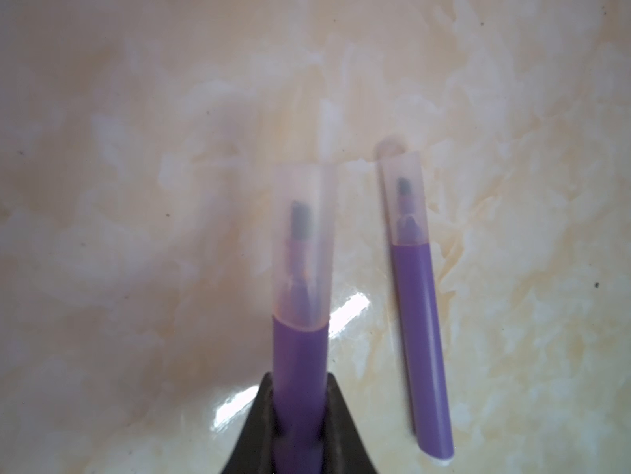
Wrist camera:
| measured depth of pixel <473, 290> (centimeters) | 14.1 |
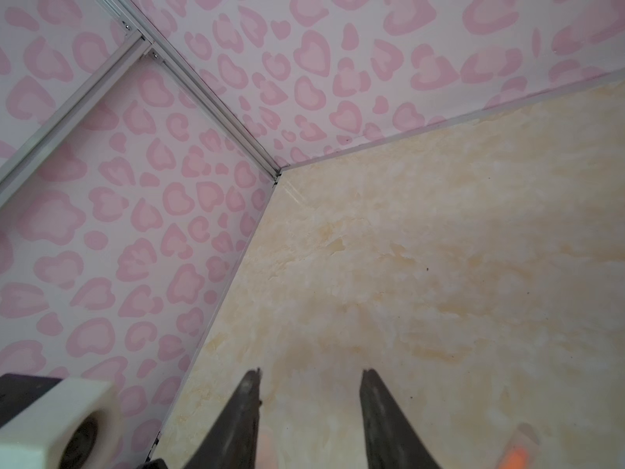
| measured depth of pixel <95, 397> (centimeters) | 9.8 |
